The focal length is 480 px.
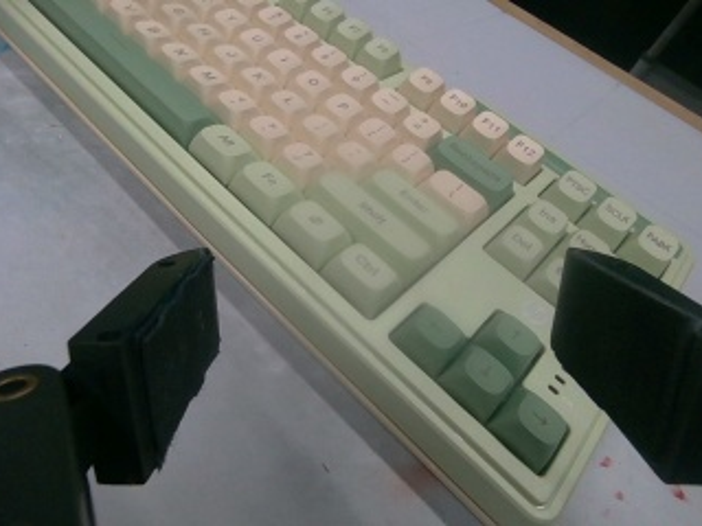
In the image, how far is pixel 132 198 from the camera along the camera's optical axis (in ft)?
0.59

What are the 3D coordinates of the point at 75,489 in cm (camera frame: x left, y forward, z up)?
(2.8, 4.7, -2.3)

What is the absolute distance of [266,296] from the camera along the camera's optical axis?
0.527ft

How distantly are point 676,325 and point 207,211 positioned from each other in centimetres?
13.8

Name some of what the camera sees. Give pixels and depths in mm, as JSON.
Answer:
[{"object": "dark green arrow keys", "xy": [488, 367], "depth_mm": 141}]

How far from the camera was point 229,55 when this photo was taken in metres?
0.20

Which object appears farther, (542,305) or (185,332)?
(542,305)

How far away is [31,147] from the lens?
7.22 inches

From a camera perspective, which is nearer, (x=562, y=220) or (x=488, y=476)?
(x=488, y=476)

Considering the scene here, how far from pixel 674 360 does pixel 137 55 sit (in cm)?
20.7

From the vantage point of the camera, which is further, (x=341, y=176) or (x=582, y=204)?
(x=582, y=204)

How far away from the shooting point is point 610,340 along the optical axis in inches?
3.25

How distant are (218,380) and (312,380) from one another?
3.0cm

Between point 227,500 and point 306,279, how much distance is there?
6.7 cm

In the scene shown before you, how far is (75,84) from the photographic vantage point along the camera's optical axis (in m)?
0.19

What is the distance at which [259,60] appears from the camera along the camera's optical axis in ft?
0.70

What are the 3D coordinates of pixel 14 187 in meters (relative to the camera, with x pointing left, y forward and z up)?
(0.121, 0.170, 0.027)

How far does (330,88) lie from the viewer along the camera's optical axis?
208mm
